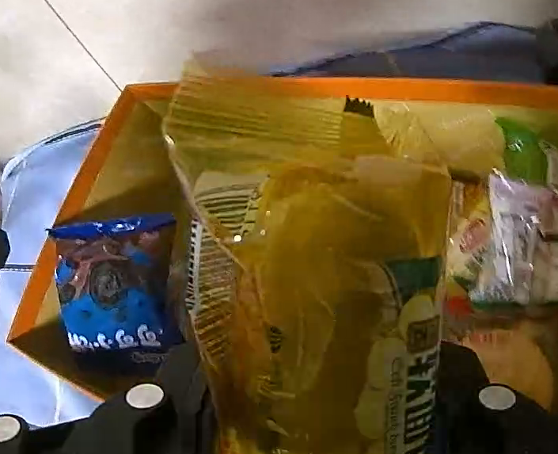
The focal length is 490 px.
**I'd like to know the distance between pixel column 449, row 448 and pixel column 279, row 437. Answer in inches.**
1.1 in

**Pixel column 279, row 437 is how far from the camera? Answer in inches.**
3.0 in

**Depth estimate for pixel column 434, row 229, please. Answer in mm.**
75 mm

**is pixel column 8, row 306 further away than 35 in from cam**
No

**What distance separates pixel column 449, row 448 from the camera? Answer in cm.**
6.8 cm

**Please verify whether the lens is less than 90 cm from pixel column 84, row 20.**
Yes

